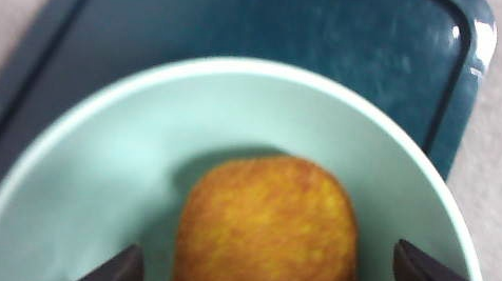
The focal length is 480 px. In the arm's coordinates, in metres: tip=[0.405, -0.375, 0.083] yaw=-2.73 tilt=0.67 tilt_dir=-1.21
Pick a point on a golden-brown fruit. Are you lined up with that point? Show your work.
Golden-brown fruit: pixel (263, 273)
Where the gripper would land, going straight down: (274, 256)
Gap right in the picture ≈ -0.003 m
Gap up in the picture ≈ -0.004 m
Picture right, in the arm's axes = (cos(yaw), sin(yaw)) = (cos(-2.73), sin(-2.73)) = (-0.916, -0.400)
Picture up, in the arm's axes = (-sin(yaw), cos(yaw)) = (0.400, -0.916)
Move = gap right * picture right + gap up * picture up = -0.003 * (-0.916, -0.400) + (-0.004) * (0.400, -0.916) = (0.001, 0.005) m
Target = tip + move = (0.405, -0.375) + (0.001, 0.005) = (0.406, -0.370) m
Length of the move = sqrt(0.001^2 + 0.005^2) = 0.005 m
Lined up (within 0.02 m)? 0.005 < 0.02, so yes
